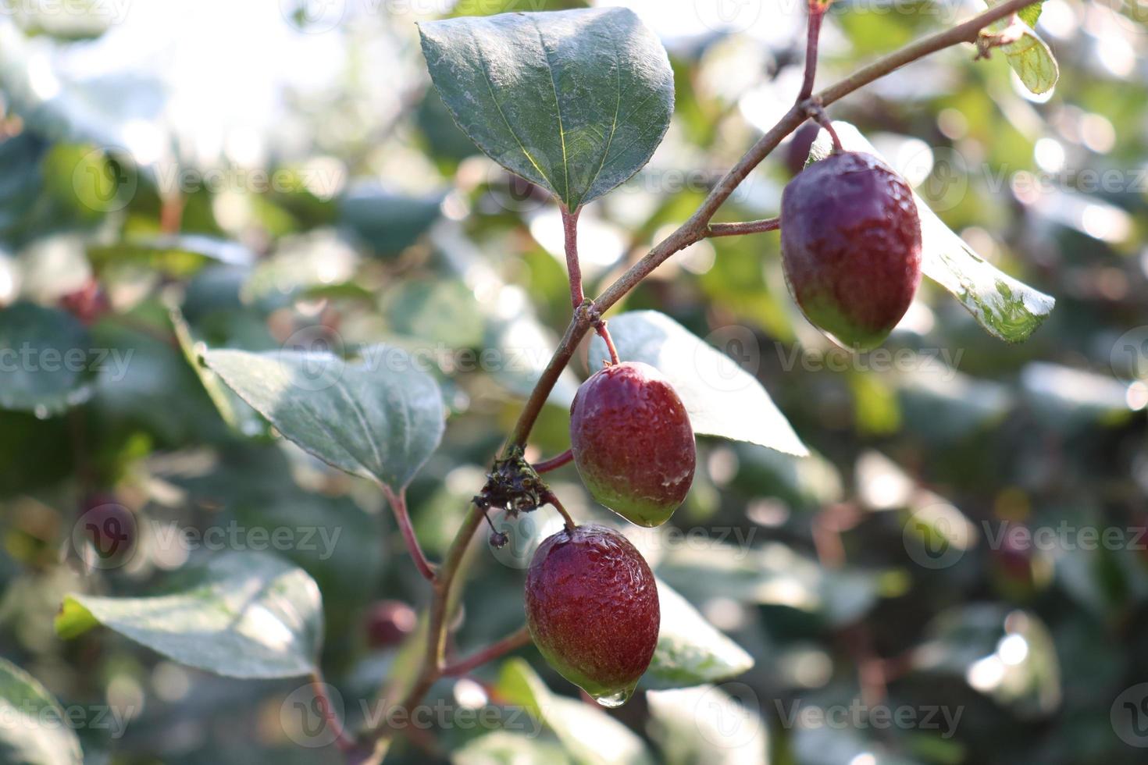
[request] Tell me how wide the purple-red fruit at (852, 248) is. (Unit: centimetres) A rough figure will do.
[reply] 2
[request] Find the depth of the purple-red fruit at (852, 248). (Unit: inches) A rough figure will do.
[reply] 8
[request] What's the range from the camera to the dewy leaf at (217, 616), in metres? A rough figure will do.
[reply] 0.27
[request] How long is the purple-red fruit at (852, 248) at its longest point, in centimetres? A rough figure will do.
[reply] 3
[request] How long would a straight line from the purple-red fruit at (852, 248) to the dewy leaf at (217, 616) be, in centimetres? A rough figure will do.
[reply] 15
